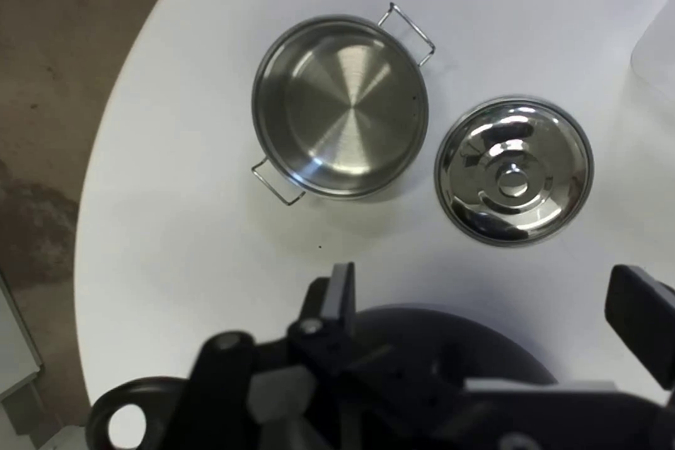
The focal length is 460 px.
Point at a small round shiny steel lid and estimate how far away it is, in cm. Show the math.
Location: (513, 171)
Edge pixels: (458, 226), (569, 115)
Size in pixels = sqrt((569 - 458)^2 + (226 - 115)^2) = 157 px
Physical size ≈ 9.4 cm
Distance from the camera = focal length * physical size / size in pixels = 460 * 9.4 / 157 = 27.5 cm
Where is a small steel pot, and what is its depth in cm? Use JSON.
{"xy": [340, 98], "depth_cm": 29.0}
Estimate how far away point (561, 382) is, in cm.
33.7
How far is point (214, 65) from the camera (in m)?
0.299
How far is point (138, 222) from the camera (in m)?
0.349
